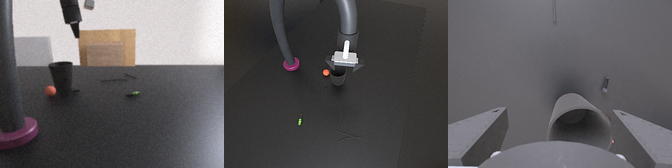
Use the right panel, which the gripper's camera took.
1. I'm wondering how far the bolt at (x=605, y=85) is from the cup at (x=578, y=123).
78 millimetres
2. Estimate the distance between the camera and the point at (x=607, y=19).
254 millimetres
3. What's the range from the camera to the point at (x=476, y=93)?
270 millimetres
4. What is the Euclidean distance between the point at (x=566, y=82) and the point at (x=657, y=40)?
161 millimetres
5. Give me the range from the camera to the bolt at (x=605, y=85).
274 millimetres
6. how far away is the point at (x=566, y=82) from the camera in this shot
275 millimetres
